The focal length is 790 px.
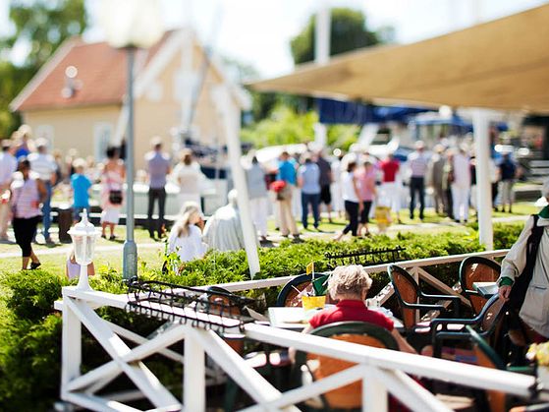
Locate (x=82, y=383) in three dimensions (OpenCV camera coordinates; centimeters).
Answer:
(-144, 133, 586)

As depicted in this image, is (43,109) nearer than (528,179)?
No

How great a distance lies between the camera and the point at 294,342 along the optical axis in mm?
4518

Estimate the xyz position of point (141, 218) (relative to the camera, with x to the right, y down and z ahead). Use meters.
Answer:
(-2.33, 0.22, 13.80)

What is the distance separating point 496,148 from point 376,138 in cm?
1451

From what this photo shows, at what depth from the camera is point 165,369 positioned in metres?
6.01

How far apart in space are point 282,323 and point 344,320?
81cm

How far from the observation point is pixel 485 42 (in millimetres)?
7022

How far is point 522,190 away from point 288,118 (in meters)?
21.0

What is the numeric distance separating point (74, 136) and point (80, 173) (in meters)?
27.4

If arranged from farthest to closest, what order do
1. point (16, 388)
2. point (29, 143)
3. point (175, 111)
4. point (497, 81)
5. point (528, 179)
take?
1. point (175, 111)
2. point (528, 179)
3. point (29, 143)
4. point (497, 81)
5. point (16, 388)

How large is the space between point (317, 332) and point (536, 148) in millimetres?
37739

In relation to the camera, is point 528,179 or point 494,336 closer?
point 494,336

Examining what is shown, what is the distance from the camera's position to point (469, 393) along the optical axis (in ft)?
17.8

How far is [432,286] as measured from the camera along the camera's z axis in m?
8.95

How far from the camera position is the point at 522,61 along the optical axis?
7882mm

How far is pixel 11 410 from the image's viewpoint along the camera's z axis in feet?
18.9

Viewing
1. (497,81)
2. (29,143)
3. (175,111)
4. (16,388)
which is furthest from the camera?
(175,111)

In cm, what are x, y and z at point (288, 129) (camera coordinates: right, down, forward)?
(73, -407, 4189)

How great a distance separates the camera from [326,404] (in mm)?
4571

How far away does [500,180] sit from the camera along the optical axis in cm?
1902

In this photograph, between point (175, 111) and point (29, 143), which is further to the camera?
point (175, 111)

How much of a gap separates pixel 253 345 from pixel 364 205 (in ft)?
29.2
